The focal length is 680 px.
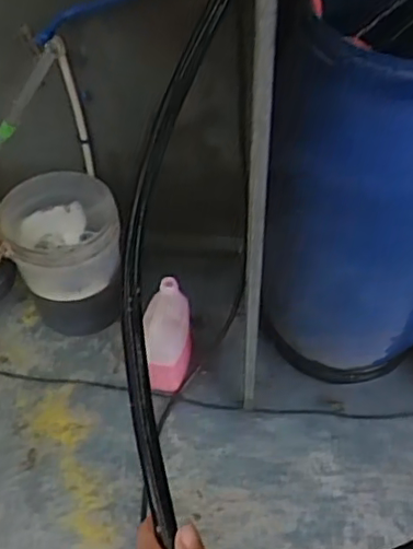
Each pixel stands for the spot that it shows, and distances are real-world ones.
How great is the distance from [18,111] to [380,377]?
117.5cm

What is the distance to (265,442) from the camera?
5.760 feet

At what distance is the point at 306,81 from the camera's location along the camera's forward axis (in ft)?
3.66

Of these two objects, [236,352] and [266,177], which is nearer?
[266,177]

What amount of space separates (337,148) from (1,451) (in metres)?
1.16

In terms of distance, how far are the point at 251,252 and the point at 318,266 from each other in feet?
0.51

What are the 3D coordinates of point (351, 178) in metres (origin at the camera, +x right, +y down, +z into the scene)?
(0.277, -0.182, 1.305)

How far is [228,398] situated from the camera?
6.042ft

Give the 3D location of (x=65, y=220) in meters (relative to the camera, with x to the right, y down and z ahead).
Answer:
(-0.408, -0.154, 1.999)

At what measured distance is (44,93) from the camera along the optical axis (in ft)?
5.39

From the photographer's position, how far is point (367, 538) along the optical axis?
63.20 inches

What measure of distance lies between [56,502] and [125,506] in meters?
0.17

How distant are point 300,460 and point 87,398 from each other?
614 millimetres

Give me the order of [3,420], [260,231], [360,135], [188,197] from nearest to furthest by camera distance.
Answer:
[360,135] → [260,231] → [3,420] → [188,197]

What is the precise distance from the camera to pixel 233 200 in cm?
208.0

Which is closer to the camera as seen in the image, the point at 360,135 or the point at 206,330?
the point at 360,135

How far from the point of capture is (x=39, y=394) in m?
1.86

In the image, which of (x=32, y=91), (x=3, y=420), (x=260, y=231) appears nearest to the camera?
(x=260, y=231)

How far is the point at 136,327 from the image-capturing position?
0.47 metres

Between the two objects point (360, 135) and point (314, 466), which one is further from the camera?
point (314, 466)

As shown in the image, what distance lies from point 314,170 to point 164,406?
0.83 meters

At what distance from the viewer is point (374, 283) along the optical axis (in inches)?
61.10

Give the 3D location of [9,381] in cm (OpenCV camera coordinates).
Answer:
(-54.8, 29.8, 188.1)
